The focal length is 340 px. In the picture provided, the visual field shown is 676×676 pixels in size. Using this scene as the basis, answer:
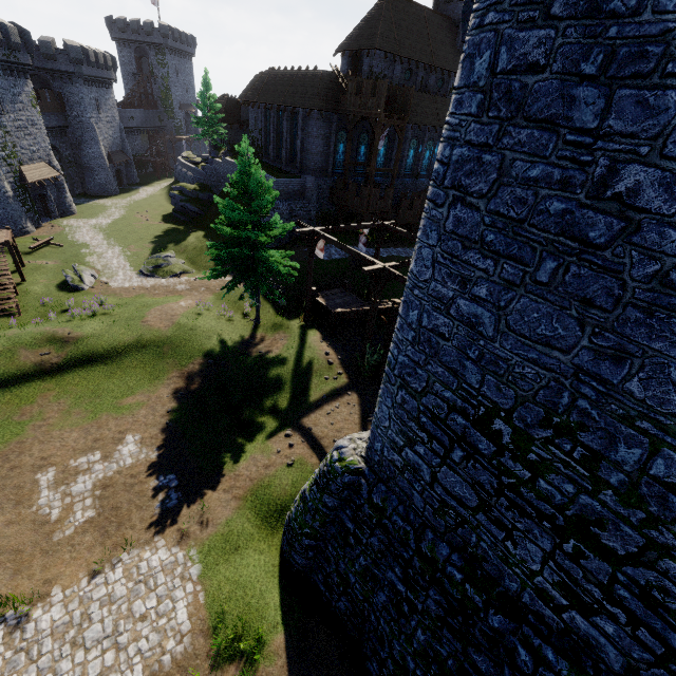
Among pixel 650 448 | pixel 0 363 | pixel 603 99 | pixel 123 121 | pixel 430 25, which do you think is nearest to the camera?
pixel 603 99

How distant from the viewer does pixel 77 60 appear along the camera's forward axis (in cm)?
4147

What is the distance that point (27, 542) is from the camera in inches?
445

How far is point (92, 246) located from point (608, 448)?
41.7 meters

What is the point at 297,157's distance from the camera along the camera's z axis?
36.0 m

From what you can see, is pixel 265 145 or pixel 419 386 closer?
pixel 419 386

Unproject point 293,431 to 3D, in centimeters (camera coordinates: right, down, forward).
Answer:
(-214, 446, 1612)

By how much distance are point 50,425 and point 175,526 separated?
29.1 ft

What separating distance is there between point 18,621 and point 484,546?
1256 centimetres

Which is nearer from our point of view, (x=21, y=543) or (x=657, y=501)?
(x=657, y=501)

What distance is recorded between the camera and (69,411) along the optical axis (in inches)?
650

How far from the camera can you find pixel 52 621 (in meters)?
9.39

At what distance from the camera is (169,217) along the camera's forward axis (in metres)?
44.5

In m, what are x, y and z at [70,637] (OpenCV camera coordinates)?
(-7.25, 8.10, 9.15)

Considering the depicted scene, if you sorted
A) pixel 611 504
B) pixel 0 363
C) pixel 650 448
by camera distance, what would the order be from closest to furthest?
pixel 650 448
pixel 611 504
pixel 0 363

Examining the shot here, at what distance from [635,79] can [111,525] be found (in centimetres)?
1670

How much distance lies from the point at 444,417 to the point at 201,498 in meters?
11.0

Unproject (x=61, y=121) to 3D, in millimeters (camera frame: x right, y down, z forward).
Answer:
(-35854, -28039, 43875)

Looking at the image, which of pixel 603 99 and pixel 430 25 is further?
pixel 430 25

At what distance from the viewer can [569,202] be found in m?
3.86

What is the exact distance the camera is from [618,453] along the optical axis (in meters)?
4.10

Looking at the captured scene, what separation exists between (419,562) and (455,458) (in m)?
2.83

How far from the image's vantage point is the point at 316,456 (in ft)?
49.1
